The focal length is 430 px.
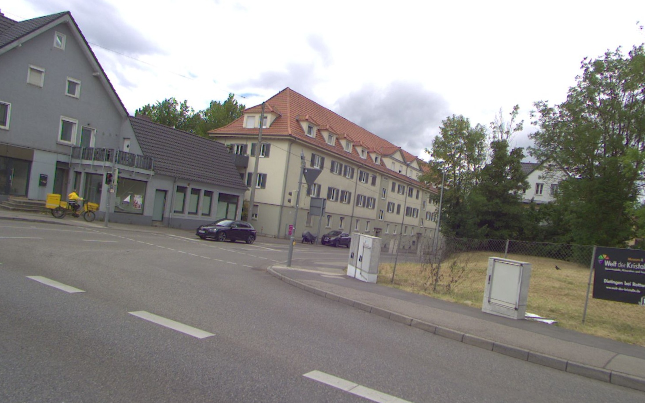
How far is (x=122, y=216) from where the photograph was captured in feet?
91.6

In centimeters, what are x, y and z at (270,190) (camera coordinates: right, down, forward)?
(-493, -98, 4169)

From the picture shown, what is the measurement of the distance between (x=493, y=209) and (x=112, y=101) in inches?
1203

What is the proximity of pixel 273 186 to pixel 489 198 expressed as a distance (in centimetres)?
2092

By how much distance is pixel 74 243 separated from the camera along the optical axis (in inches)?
581

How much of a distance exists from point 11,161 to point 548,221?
39.4 m

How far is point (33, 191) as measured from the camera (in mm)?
27485

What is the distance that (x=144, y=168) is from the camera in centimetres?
2877

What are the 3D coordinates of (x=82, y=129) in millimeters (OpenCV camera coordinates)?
(-15917, -4580, 29946)

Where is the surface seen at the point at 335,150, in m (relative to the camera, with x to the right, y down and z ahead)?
(1.44, -5.38, 47.76)

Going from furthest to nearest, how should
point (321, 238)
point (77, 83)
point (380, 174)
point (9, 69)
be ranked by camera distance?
1. point (380, 174)
2. point (321, 238)
3. point (77, 83)
4. point (9, 69)

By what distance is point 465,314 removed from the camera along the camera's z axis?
8482mm

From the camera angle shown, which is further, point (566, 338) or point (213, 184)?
point (213, 184)

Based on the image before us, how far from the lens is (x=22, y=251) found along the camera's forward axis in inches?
437

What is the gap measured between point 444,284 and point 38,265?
10.3 metres

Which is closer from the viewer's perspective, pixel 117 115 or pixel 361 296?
pixel 361 296

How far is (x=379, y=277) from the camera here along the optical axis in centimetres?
1472

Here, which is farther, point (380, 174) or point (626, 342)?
point (380, 174)

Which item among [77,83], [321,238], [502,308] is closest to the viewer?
[502,308]

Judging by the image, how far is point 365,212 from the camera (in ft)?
181

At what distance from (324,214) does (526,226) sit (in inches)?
720

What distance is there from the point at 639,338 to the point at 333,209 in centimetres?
4152

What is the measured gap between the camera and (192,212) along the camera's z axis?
32.8 m
